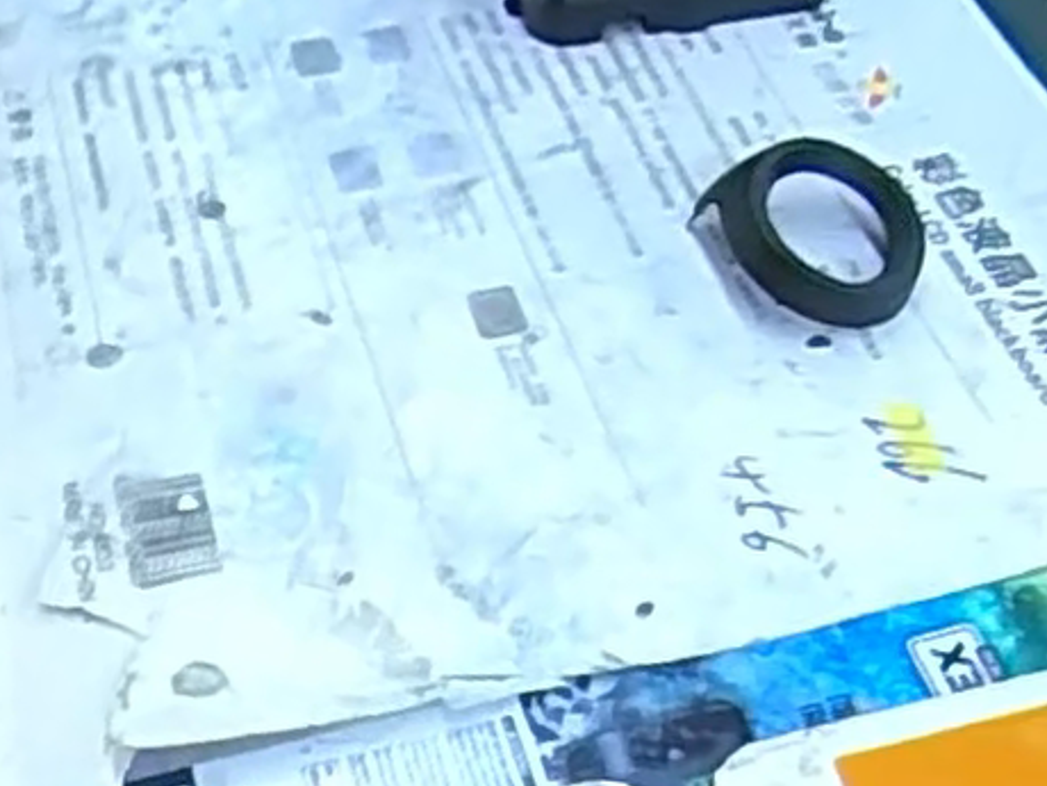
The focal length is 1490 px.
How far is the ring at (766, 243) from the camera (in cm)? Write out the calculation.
Opposite edges: (747, 156), (890, 322)
Real size ≈ 6.3 cm
Size in the image = sqrt((890 - 747)^2 + (322 - 156)^2) = 219 px
Distance from the camera = focal length * real size / size in the image = 1490 * 6.3 / 219 = 42.9 cm
